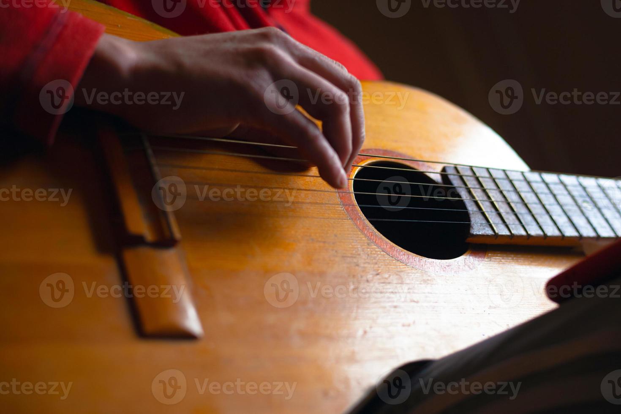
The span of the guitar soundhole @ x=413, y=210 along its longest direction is nine centimetres.
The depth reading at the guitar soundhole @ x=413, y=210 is forty-one centimetres.
